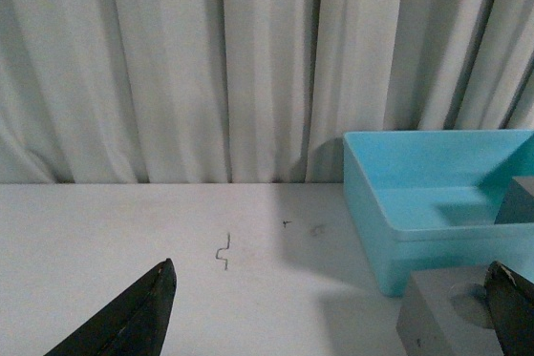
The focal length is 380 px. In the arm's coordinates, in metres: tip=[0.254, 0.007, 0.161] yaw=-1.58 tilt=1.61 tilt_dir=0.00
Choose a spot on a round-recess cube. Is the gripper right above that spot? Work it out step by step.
Round-recess cube: pixel (456, 341)
Spot straight below the gripper: below the picture
Error right in the picture ≈ 0.123 m
Error up in the picture ≈ 0.115 m
Picture right, in the arm's axes = (cos(yaw), sin(yaw)) = (cos(-1.58), sin(-1.58)) = (-0.009, -1.000)
Picture up, in the arm's axes = (-sin(yaw), cos(yaw)) = (1.000, -0.009)
Move = error right × picture right + error up × picture up = 0.123 × (-0.009, -1.000) + 0.115 × (1.000, -0.009) = (0.114, -0.124) m
Target = tip + move = (0.254, 0.007) + (0.114, -0.124) = (0.368, -0.117) m
Distance to move = √(0.114² + (-0.124)²) = 0.168 m
Lined up (within 0.02 m)? 0.168 ≥ 0.02, so no
